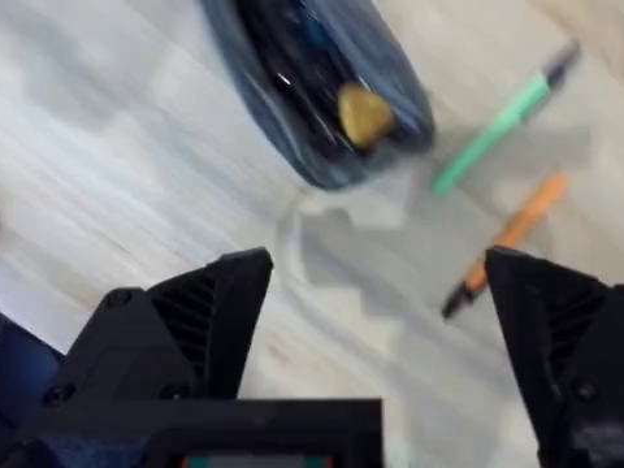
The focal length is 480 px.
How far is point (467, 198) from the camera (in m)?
0.366
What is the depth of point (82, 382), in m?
0.121
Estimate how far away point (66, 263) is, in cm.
38.6
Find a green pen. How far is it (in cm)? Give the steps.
Pixel: (549, 79)
Edges: (435, 194), (578, 51)
Size in the image = √((578 - 435)² + (194 - 51)²) = 202 px
Real size ≈ 14.6 cm
Depth = focal length × real size / size in the image = 480 × 14.6 / 202 = 34.7 cm
